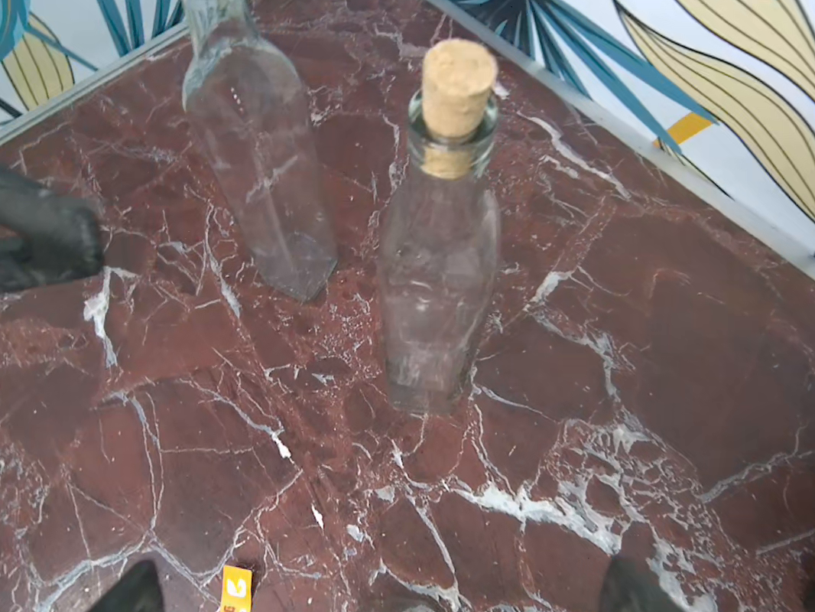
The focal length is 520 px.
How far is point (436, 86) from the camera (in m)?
0.15
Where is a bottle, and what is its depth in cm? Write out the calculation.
Location: (246, 104)
Opposite edges: (186, 110), (292, 64)
Size in pixels = √((292 − 186)² + (110 − 64)²) = 116 px
Physical size ≈ 6.0 cm
Depth = focal length × physical size ÷ size in pixels = 520 × 6.0 ÷ 116 = 26.9 cm
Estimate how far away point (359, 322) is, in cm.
42.2
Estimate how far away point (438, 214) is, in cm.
19.6
